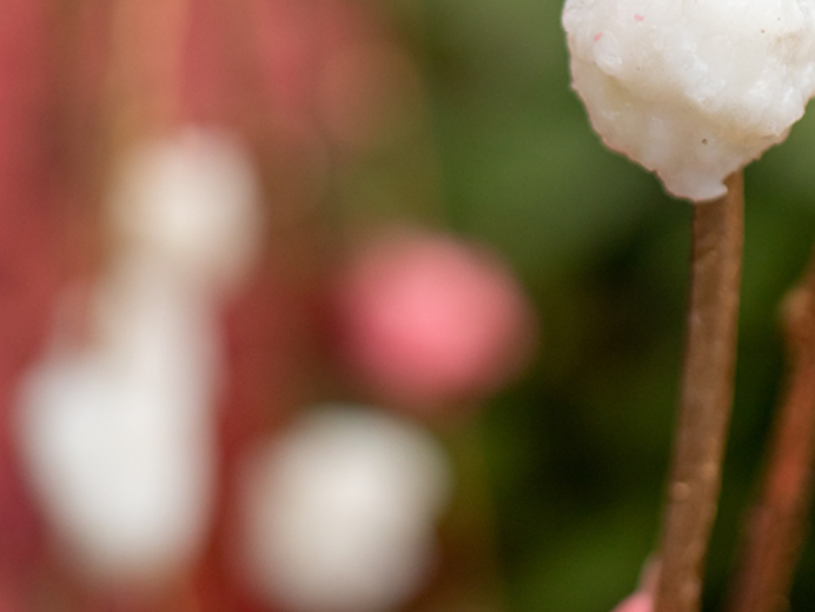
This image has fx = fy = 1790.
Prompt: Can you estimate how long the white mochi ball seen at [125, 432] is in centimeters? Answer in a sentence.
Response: I make the white mochi ball seen at [125, 432] about 3.8 cm.

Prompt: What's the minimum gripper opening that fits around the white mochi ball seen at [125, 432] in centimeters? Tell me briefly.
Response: Close to 2.4 cm.

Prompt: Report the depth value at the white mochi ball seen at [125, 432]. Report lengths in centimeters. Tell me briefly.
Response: 21.6 cm or so.

